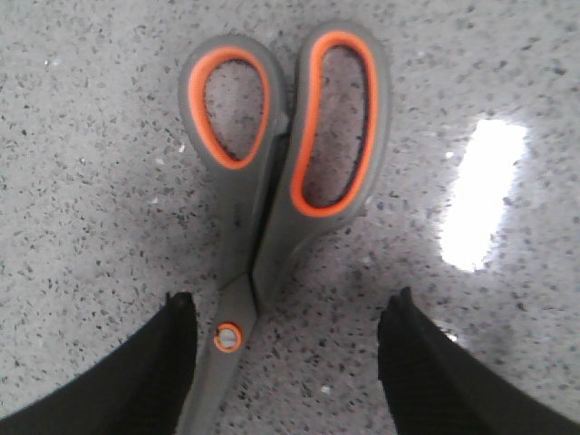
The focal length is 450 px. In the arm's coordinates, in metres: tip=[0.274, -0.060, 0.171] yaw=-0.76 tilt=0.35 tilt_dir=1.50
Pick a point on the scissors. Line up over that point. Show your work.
Scissors: at (266, 231)
Where the gripper would land: (317, 275)
Error right in the picture ≈ -0.018 m
Error up in the picture ≈ 0.017 m
Picture right, in the arm's axes = (cos(yaw), sin(yaw)) = (cos(-0.76), sin(-0.76)) = (0.725, -0.689)
Picture up, in the arm's axes = (-sin(yaw), cos(yaw)) = (0.689, 0.725)
Move = error right × picture right + error up × picture up = -0.018 × (0.725, -0.689) + 0.017 × (0.689, 0.725) = (-0.001, 0.025) m
New position = tip + move = (0.274, -0.060) + (-0.001, 0.025) = (0.273, -0.035) m
Length of the move = √((-0.001)² + 0.025²) = 0.025 m
Already lined up (within 0.02 m)? 0.025 ≥ 0.02, so no
